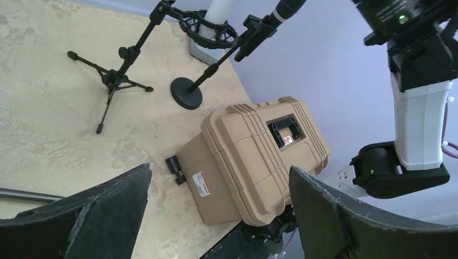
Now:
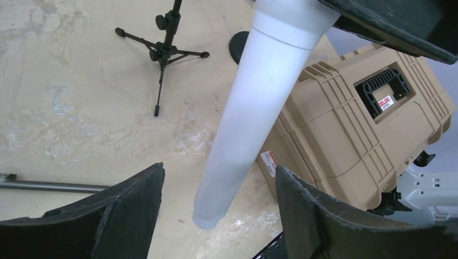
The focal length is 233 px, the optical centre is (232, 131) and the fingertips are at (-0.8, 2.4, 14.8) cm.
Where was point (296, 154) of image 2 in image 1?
[225, 168]
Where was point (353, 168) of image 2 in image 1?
[266, 179]
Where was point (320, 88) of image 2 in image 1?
[243, 120]
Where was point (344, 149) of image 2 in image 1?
[260, 164]
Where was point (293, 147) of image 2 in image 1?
[222, 163]
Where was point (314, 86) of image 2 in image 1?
[239, 117]
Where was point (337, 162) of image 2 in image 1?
[254, 173]
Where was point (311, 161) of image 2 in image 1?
[236, 173]
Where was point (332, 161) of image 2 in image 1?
[251, 172]
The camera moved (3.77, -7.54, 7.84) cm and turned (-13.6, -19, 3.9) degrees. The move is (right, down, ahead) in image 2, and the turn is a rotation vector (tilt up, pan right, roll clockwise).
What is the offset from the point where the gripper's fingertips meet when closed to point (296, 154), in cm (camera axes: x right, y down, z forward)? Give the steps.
Match in image 1: (225, 168)
Lens distortion: small
With the camera's turn undone = (225, 168) rotated by (13.6, 19, -3.9) degrees = (305, 110)
Shift in y = 110 − 154 = -44 px
Pixels from centre = 110 − 131 = -21 px
Depth = (focal length × move down − pixels from centre × move ahead) / shift = (233 × (-7.54) − (-21) × 7.84) / (-44) = (-1756.82 − (-164.64)) / (-44) = -1592.18 / (-44) = 36.2 cm
Right of the camera = (x − centre x) × depth / focal length = (296 − 232) × 36.2 / 233 = 9.9 cm
Down from the camera = (y − centre y) × depth / focal length = (154 − 131) × 36.2 / 233 = 3.6 cm
Offset = (right, down, depth) − fingertips = (9.9, 3.6, 36.2) − (-0.8, 2.4, 14.8) = (10.7, 1.2, 21.4) cm
Is that point where the fingertips would close? no
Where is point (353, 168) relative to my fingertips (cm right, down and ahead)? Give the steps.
Match in image 1: (266, 179)
Lens distortion: small
With the camera's turn undone = (266, 179) rotated by (13.6, 19, -3.9) degrees = (353, 119)
Shift in y = 119 − 168 = -49 px
Pixels from centre = 119 − 131 = -12 px
Depth = (focal length × move down − pixels from centre × move ahead) / shift = (233 × (-7.54) − (-12) × 7.84) / (-49) = (-1756.82 − (-94.08)) / (-49) = -1662.74 / (-49) = 33.9 cm
Right of the camera ≈ 17.8 cm
Down from the camera ≈ 5.5 cm
Offset = (right, down, depth) − fingertips = (17.8, 5.5, 33.9) − (-0.8, 2.4, 14.8) = (18.6, 3.1, 19.1) cm
Is that point where the fingertips would close? no
